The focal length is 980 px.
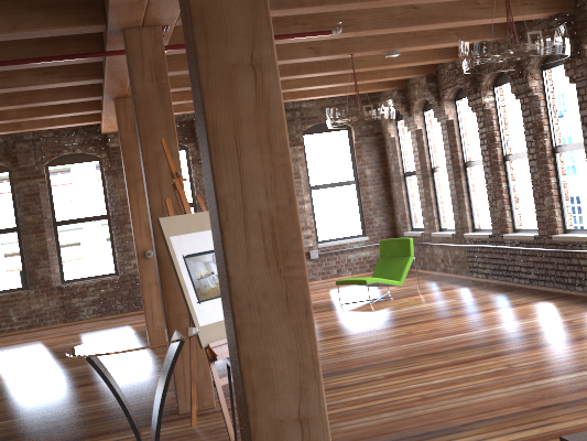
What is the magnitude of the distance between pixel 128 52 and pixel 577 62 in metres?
4.99

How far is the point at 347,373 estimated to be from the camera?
27.9ft

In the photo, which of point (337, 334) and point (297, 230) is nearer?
point (297, 230)

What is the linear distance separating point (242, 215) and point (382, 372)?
199 inches

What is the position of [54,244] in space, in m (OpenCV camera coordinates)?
(-3.98, 0.39, 16.75)

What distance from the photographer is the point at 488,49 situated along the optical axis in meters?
6.71

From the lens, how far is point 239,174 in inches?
139

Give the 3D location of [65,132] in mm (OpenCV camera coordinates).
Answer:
(-3798, -1473, 16682)

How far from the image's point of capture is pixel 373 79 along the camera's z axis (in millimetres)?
14271

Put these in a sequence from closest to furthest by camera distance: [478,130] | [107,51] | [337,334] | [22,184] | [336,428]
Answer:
[336,428] < [107,51] < [337,334] < [478,130] < [22,184]

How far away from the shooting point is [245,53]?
353 cm

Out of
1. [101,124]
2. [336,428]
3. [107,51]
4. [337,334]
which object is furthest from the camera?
[101,124]

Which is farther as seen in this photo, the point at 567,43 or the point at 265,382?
the point at 567,43

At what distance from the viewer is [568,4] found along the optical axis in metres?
10.1

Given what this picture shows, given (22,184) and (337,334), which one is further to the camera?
(22,184)

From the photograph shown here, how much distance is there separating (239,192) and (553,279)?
8.85 meters

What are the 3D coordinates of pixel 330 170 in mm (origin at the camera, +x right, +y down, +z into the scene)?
(689, -916, 17791)

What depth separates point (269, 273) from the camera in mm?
3541

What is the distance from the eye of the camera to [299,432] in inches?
140

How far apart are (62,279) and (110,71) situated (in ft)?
25.1

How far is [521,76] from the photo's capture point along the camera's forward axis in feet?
38.0

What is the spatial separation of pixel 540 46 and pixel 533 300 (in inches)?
203

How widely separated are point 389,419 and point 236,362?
3229 millimetres
